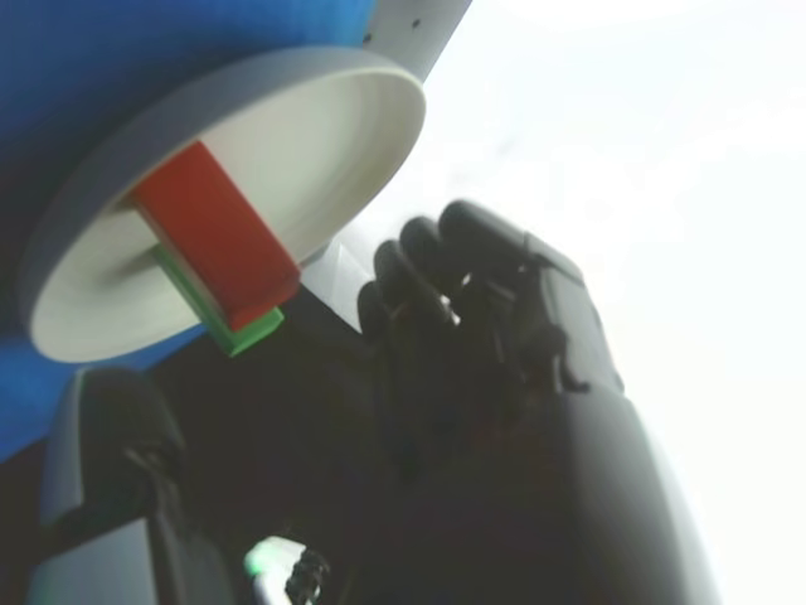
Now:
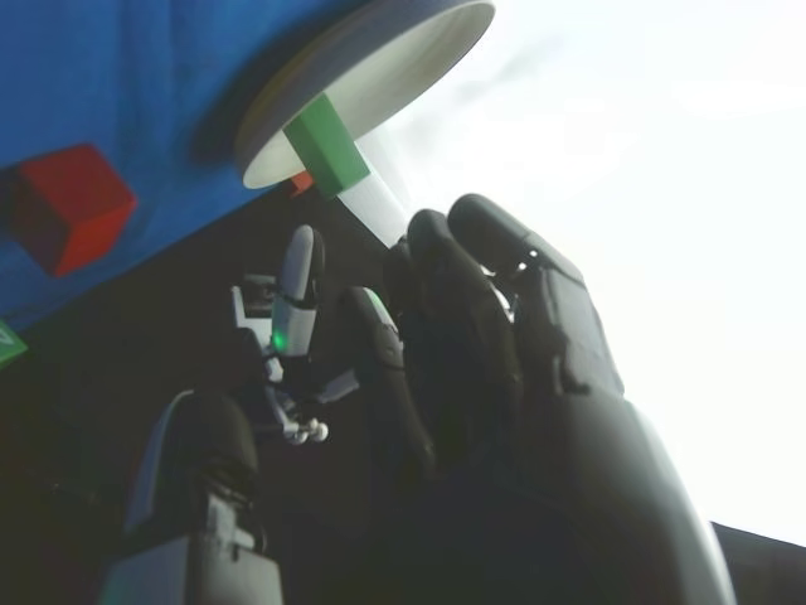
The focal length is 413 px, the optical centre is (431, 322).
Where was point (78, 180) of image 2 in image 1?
out of view
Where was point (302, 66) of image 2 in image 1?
[52, 250]
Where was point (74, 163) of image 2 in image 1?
out of view
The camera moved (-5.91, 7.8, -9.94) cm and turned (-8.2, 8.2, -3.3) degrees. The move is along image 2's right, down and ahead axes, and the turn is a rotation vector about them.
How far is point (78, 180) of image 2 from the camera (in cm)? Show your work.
In image 1: out of view, so can't triangulate
Depth by eye ≈ 16.3 cm
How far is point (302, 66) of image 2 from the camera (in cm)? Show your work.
In image 1: (52, 250)
Lens distortion: small
With the camera's turn undone = (52, 250) rotated by (8.2, -8.2, 3.3) degrees = (-88, 140)
Disparity in x = -88 − 302 = -390 px
Pixels from centre = -88 − 431 = -519 px
Depth = (focal length × move right − pixels from centre × move ahead) ÷ disparity = (413 × (-5.91) − (-519) × (-9.94)) ÷ (-390) = (-2440.83 − 5158.86) ÷ (-390) = -7599.69 ÷ (-390) = 19.5 cm
